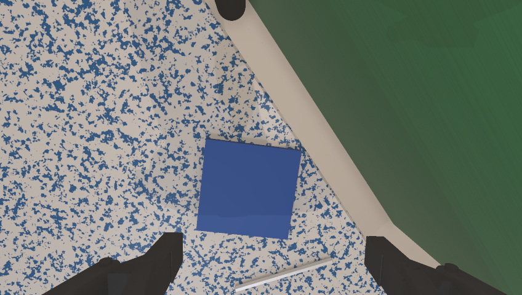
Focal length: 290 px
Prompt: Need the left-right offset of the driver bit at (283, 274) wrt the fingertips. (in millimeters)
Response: 12 millimeters right

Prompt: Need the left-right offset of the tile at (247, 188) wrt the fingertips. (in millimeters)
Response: 16 millimeters left

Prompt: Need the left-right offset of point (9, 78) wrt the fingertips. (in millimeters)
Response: 182 millimeters left

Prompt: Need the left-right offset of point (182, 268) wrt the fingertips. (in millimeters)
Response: 69 millimeters left

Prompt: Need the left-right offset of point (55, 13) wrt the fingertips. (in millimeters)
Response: 146 millimeters left

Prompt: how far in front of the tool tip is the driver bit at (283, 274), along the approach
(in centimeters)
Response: About 8.2 centimeters

